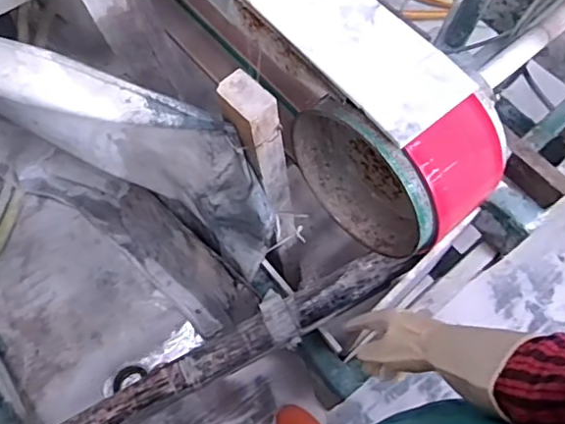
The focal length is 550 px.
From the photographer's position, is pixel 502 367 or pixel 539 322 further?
pixel 539 322

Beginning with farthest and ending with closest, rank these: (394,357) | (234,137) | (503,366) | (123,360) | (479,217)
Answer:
(123,360)
(479,217)
(234,137)
(394,357)
(503,366)

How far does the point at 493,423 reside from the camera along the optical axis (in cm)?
46.9

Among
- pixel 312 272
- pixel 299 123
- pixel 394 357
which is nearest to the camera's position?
pixel 394 357

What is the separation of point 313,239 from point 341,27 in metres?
0.725

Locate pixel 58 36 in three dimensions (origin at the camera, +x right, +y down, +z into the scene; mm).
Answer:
(-634, -497, 1485)

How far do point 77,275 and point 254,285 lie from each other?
45.7 centimetres

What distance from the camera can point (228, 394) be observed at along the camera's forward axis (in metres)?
1.234

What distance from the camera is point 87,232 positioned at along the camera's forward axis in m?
1.343

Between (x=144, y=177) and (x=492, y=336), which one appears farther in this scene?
(x=144, y=177)

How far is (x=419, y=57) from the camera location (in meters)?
0.721

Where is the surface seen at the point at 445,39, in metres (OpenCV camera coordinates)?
(0.355, -0.379, 1.193)

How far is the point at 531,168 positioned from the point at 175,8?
0.757 metres

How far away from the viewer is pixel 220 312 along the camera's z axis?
1.289 metres

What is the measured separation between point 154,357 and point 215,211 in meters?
0.447

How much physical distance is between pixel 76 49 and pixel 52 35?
7.8cm

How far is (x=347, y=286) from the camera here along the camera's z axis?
974 millimetres

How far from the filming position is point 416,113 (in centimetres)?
69.3

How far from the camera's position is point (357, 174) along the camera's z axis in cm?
93.7

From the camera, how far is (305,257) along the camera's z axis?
4.602 feet

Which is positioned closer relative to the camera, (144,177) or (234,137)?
(234,137)

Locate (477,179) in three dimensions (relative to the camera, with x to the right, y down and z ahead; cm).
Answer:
(25.9, -4.7, 75.1)

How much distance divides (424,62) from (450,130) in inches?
3.77
